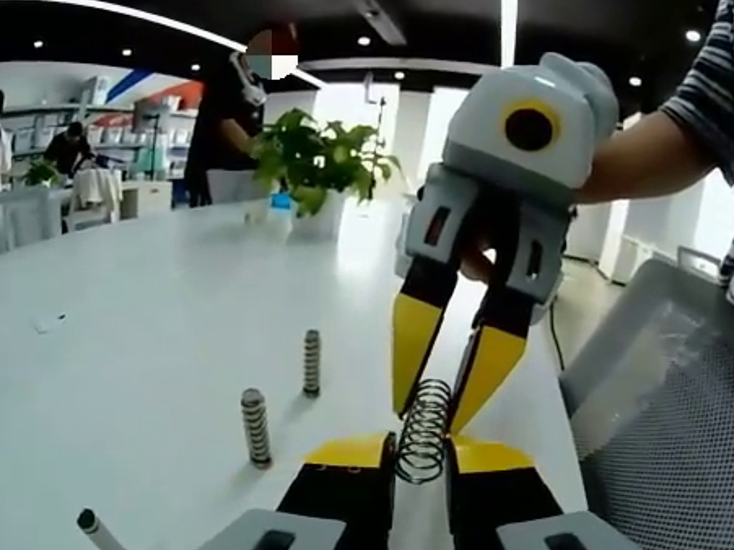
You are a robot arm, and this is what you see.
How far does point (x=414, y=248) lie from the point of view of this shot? roughly 15.3 cm
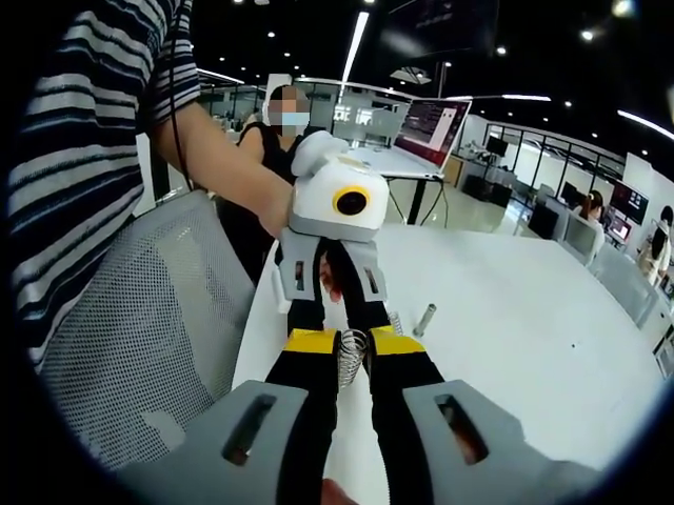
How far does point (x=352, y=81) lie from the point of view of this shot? roughly 470.9 cm
